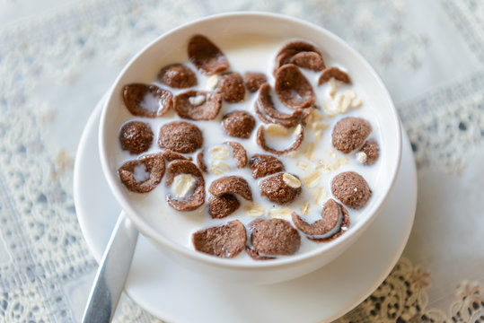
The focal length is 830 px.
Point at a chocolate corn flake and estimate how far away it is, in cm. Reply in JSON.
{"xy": [221, 240], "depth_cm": 36.3}
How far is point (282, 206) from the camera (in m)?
0.372
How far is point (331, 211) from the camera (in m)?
0.368
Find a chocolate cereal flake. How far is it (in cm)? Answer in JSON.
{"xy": [324, 223], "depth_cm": 36.6}
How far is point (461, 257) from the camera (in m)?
0.420
